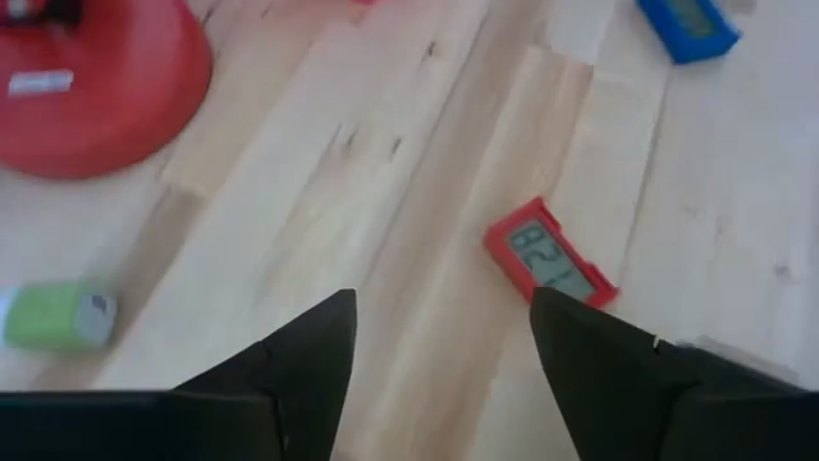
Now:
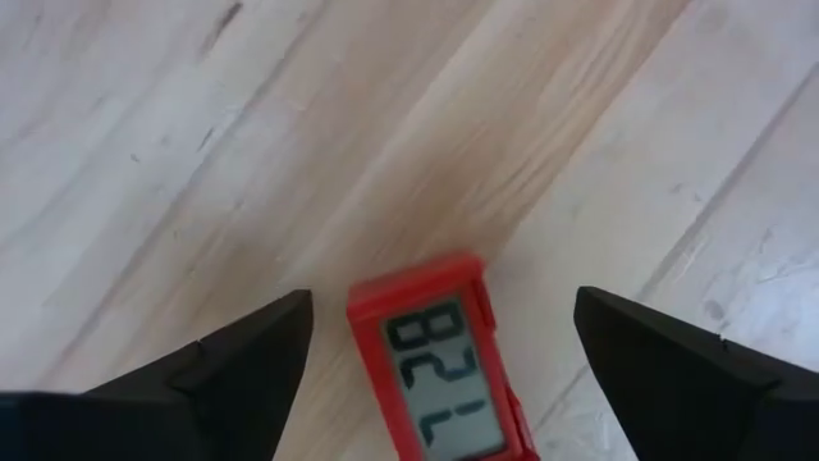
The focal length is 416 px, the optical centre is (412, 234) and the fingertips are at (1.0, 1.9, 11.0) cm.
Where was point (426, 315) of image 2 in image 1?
[525, 232]
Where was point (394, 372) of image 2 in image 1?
[521, 262]
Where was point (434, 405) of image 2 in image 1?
[547, 276]
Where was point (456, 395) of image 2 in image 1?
[556, 269]
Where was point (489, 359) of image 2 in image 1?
[566, 246]
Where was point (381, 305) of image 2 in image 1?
[503, 231]
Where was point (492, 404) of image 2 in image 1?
[578, 270]
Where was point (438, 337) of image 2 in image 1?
[534, 241]
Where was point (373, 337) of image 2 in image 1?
[504, 247]
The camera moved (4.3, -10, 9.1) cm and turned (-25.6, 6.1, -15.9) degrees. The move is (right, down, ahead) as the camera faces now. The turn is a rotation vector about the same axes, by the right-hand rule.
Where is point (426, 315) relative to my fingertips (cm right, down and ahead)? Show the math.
In image 1: (525, 232)
Lens distortion: small
With the camera's turn undone = (525, 232) rotated by (25.6, -6.1, 15.9) degrees = (510, 66)
Shift in y = 66 - 315 = -249 px
Pixels from centre = 66 - 234 = -168 px
Depth = (focal length * move down - pixels from centre * move ahead) / shift = (416 * (-10) - (-168) * 9.1) / (-249) = (-4160 - (-1528.8)) / (-249) = -2631.2 / (-249) = 10.6 cm
Right of the camera = (x - centre x) * depth / focal length = (426 - 412) * 10.6 / 416 = 0.4 cm
Down from the camera = (y - centre y) * depth / focal length = (315 - 234) * 10.6 / 416 = 2.1 cm
Offset = (right, down, depth) - fingertips = (0.4, 2.1, 10.6) - (1.0, 1.9, 11.0) = (-0.6, 0.2, -0.4) cm
Would the fingertips close on that exact spot? yes
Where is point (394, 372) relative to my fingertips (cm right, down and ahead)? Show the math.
In image 1: (521, 262)
Lens distortion: small
With the camera's turn undone = (521, 262) rotated by (25.6, -6.1, 15.9) degrees = (494, 97)
Shift in y = 97 - 372 = -275 px
Pixels from centre = 97 - 234 = -137 px
Depth = (focal length * move down - pixels from centre * move ahead) / shift = (416 * (-10) - (-137) * 9.1) / (-275) = (-4160 - (-1246.7)) / (-275) = -2913.3 / (-275) = 10.6 cm
Right of the camera = (x - centre x) * depth / focal length = (394 - 412) * 10.6 / 416 = -0.5 cm
Down from the camera = (y - centre y) * depth / focal length = (372 - 234) * 10.6 / 416 = 3.5 cm
Offset = (right, down, depth) - fingertips = (-0.5, 3.5, 10.6) - (1.0, 1.9, 11.0) = (-1.5, 1.6, -0.4) cm
Would the fingertips close on that exact spot? maybe
